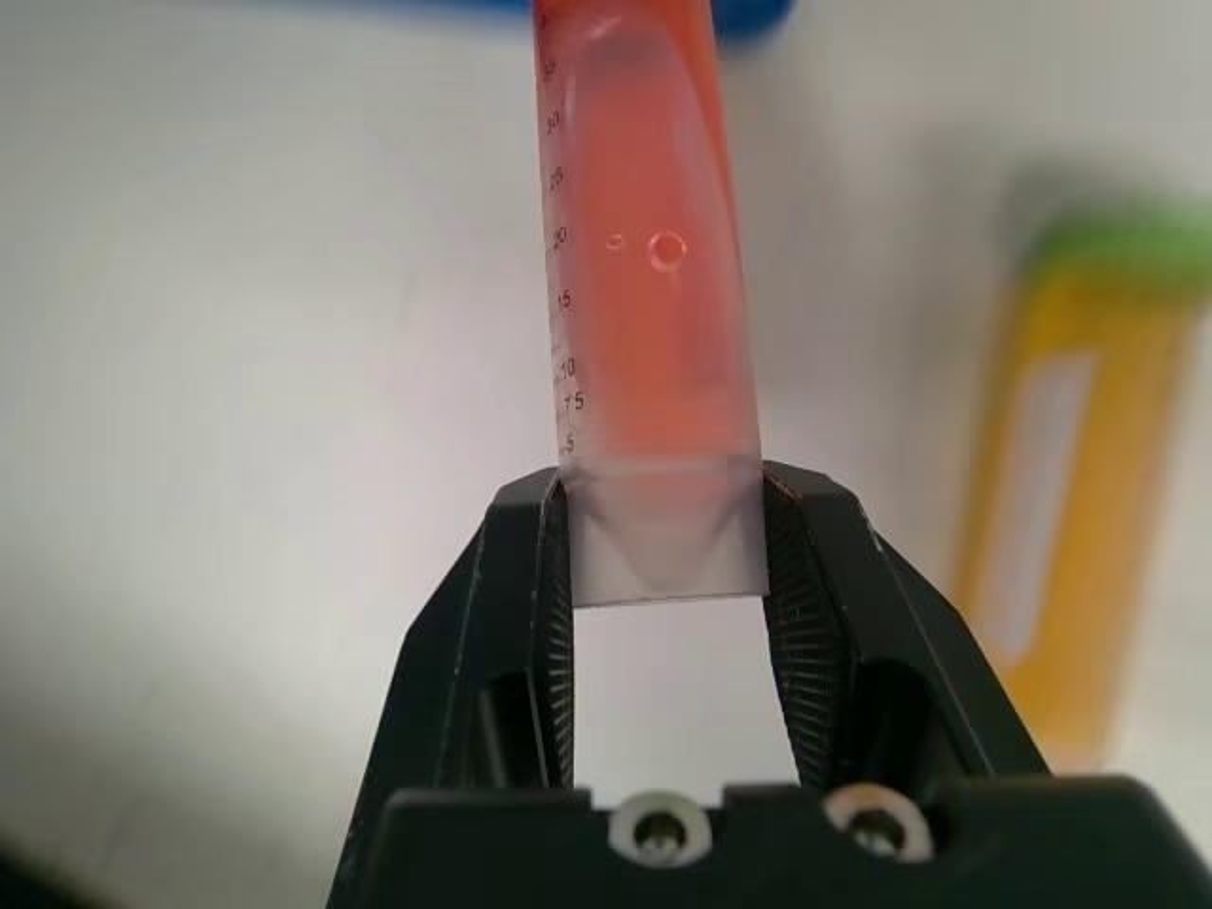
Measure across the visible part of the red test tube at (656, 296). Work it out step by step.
Real size ≈ 2.6 cm
Opposite edges: (549, 304), (742, 290)
Size in the image = √((742 − 549)² + (304 − 290)²) = 194 px
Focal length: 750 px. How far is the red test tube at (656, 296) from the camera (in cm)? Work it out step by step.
Distance = focal length × real size / size in the image = 750 × 2.6 / 194 = 10.1 cm
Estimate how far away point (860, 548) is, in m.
0.07
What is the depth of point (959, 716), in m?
0.06
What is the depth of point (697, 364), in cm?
9.6
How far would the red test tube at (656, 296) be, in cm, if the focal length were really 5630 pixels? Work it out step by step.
Distance = focal length × real size / size in the image = 5630 × 2.6 / 194 = 75.5 cm
